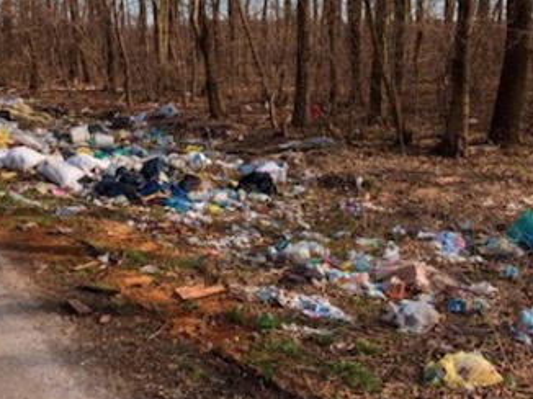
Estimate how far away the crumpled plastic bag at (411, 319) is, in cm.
460.9
